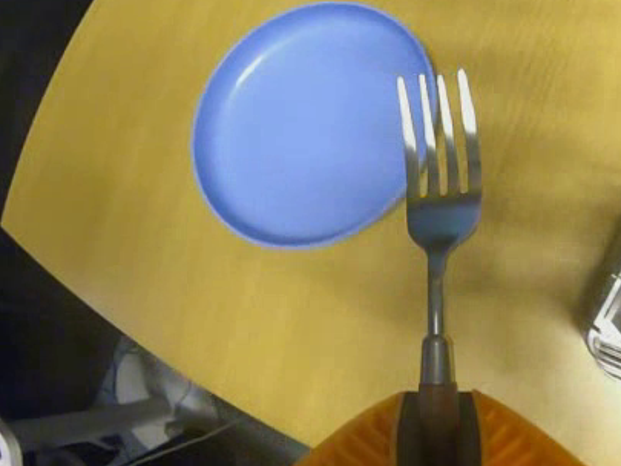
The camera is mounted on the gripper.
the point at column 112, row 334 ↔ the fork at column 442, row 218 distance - 149.9 cm
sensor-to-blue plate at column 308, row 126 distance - 37.4 cm
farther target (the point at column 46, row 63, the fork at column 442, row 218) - the point at column 46, row 63
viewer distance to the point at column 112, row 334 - 144.4 cm
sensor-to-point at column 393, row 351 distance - 33.2 cm
